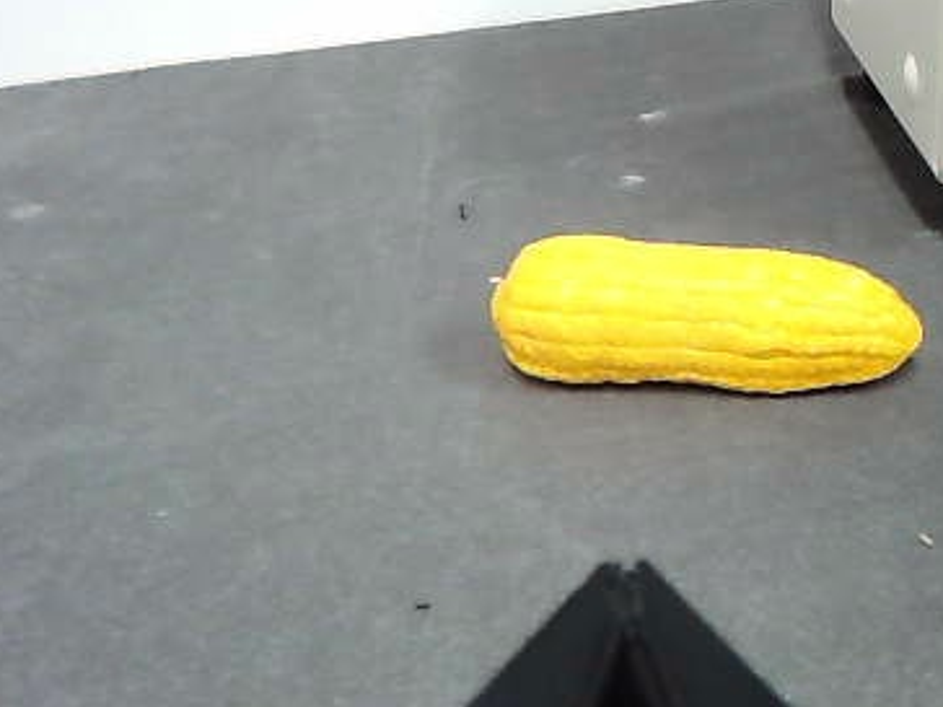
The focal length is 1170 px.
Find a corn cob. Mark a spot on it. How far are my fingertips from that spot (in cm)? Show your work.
Where the fingertips would meet: pixel (632, 647), depth: about 12.3 cm
Corn cob: pixel (705, 314), depth: about 36.0 cm
Ahead = object depth - fingertip depth = 36.0 - 12.3 = 23.7 cm
Right of the fingertips: about 2.4 cm
Down from the fingertips: about -4.5 cm
Total distance = sqrt(ahead^2 + right^2 + down^2) = sqrt(23.7^2 + 2.4^2 + (-4.5)^2) = 24.2 cm
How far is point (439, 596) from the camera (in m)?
0.311
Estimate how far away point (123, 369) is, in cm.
42.8
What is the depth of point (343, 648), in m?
0.298
